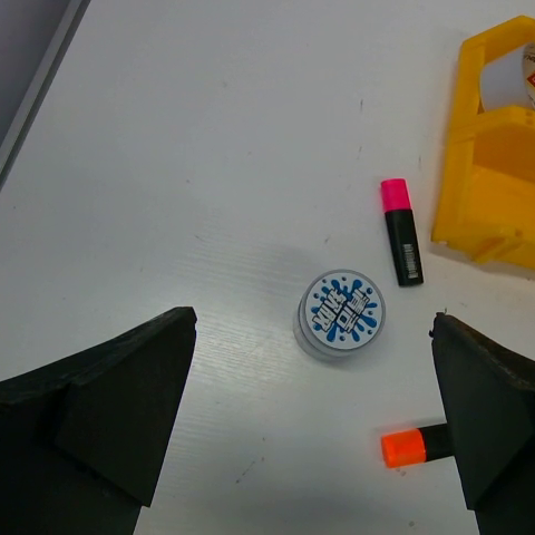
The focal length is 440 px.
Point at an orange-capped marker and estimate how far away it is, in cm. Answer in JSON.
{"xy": [421, 445], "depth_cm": 35.9}
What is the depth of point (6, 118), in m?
0.42
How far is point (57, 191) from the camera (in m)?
0.39
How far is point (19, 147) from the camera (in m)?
0.40
